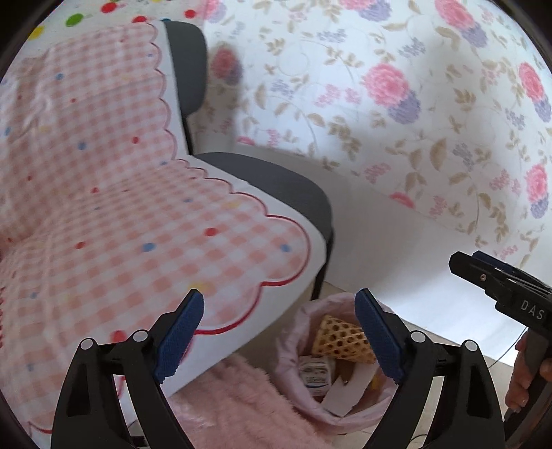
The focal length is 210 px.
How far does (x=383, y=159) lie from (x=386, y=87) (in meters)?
0.185

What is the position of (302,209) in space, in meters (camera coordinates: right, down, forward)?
(0.032, -0.033, 0.277)

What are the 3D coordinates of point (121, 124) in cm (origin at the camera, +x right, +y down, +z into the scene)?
(-29.7, -21.0, 28.3)

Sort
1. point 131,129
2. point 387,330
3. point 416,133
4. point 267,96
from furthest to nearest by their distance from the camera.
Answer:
point 267,96 > point 416,133 > point 131,129 > point 387,330

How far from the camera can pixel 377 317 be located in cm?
8.1

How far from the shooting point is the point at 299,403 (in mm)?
246

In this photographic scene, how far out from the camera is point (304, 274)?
0.223m

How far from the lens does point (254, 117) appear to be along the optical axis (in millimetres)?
576

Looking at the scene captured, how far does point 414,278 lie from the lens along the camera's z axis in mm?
568

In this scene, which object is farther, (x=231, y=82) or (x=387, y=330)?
(x=231, y=82)

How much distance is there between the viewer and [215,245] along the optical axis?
0.213 meters

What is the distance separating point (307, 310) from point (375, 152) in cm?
39.8

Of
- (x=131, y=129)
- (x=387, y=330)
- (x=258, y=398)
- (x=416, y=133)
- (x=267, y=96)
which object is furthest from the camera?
(x=267, y=96)

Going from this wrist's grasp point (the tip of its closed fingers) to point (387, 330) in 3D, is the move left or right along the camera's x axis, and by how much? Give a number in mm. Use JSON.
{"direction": "right", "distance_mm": 45}

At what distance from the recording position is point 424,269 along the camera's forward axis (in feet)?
1.752

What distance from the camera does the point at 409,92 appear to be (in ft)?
1.090

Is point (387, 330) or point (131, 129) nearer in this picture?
point (387, 330)

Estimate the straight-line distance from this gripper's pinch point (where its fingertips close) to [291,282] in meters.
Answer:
0.081

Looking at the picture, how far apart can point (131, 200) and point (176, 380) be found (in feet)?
0.856

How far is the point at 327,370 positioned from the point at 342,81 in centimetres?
65.6

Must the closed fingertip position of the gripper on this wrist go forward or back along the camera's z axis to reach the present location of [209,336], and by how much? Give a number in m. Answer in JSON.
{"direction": "forward", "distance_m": 0.020}

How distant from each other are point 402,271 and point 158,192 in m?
0.674

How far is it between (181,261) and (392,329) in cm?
18.5

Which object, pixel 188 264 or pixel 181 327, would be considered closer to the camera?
pixel 181 327

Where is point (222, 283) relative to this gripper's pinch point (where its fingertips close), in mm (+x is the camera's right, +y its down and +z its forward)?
(-49, 8, 50)

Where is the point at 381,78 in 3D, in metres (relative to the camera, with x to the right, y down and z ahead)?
(0.238, -0.360, 0.348)

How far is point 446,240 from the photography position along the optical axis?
1.491 ft
